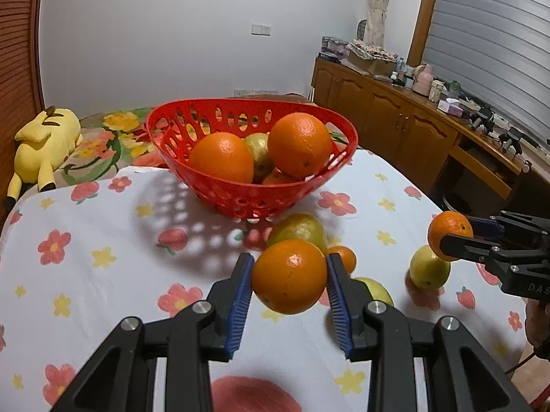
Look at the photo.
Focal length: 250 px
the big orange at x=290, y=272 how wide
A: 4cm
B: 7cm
A
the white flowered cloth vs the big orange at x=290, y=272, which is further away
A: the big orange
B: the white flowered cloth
B
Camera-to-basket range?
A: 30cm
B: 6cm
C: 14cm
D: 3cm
A
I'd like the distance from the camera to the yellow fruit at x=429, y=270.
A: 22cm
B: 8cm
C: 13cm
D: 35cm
A
